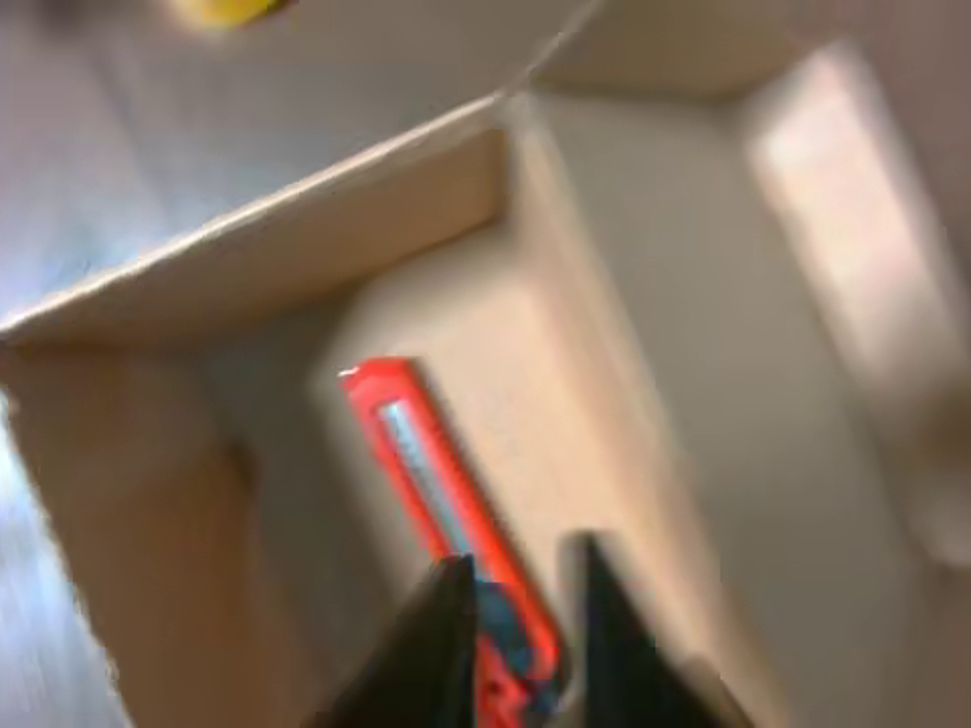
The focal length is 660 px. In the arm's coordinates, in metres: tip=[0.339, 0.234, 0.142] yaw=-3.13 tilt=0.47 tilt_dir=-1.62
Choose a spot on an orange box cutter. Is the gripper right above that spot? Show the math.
Orange box cutter: pixel (522, 619)
Where the gripper would land: (509, 468)
Gap right in the picture: about 0.006 m
Gap up in the picture: about -0.055 m
Picture right, in the arm's axes = (cos(yaw), sin(yaw)) = (cos(-3.13), sin(-3.13)) = (-1.000, -0.012)
Picture up, in the arm's axes = (-sin(yaw), cos(yaw)) = (0.012, -1.000)
Move = gap right * picture right + gap up * picture up = 0.006 * (-1.000, -0.012) + (-0.055) * (0.012, -1.000) = (-0.007, 0.055) m
Goal = tip + move = (0.339, 0.234) + (-0.007, 0.055) = (0.332, 0.289) m
Length of the move = sqrt((-0.007)^2 + 0.055^2) = 0.055 m
Lined up (within 0.02 m)? 0.055 >= 0.02, so no
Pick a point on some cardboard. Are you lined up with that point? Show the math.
Cardboard: pixel (640, 249)
Where the gripper would land: (509, 468)
Gap right in the picture: about 0.033 m
Gap up in the picture: about 0.068 m
Picture right, in the arm's axes = (cos(yaw), sin(yaw)) = (cos(-3.13), sin(-3.13)) = (-1.000, -0.012)
Picture up, in the arm's axes = (-sin(yaw), cos(yaw)) = (0.012, -1.000)
Move = gap right * picture right + gap up * picture up = 0.033 * (-1.000, -0.012) + 0.068 * (0.012, -1.000) = (-0.032, -0.068) m
Goal = tip + move = (0.339, 0.234) + (-0.032, -0.068) = (0.307, 0.166) m
Length of the move = sqrt((-0.032)^2 + (-0.068)^2) = 0.075 m
Lined up (within 0.02 m)? 0.075 >= 0.02, so no
